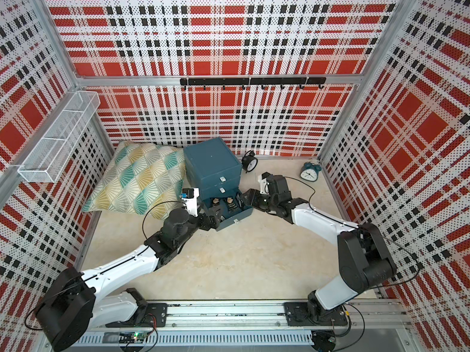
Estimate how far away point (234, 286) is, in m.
0.823
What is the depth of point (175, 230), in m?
0.597
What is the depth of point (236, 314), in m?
0.766
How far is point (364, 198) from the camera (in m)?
0.947
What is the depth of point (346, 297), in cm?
53.7
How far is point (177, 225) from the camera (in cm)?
59.4
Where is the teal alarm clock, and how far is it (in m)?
(310, 171), 1.092 m
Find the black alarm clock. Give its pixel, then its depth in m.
(249, 161), 1.123 m
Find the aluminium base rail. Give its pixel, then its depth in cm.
(364, 323), 67.9 cm
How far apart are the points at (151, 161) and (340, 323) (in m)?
0.932
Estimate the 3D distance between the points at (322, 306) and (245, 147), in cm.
85.1
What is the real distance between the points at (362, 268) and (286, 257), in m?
0.465
